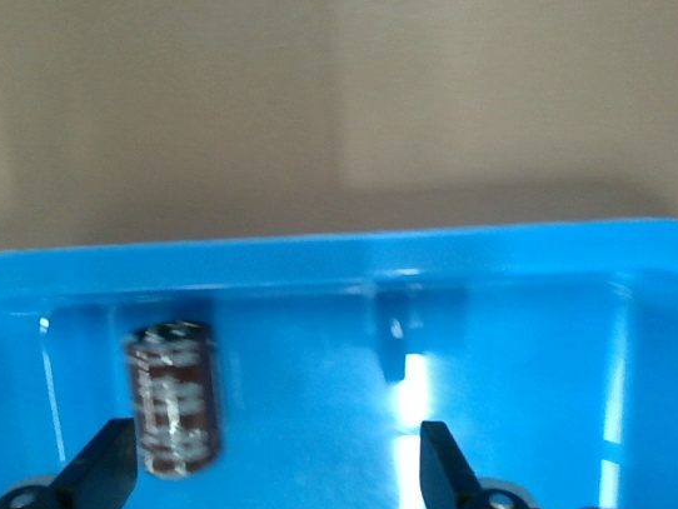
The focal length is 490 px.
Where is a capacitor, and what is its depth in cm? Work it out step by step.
Position in the image: (169, 397)
Opposite edges: (165, 321), (186, 475)
Size in the image = √((186 - 165)² + (475 - 321)²) = 155 px
True size ≈ 5.3 cm
Depth = focal length · true size / size in the image = 490 · 5.3 / 155 = 16.8 cm
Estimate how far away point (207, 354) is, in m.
0.168
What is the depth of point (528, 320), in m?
0.171
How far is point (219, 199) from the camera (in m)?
0.172
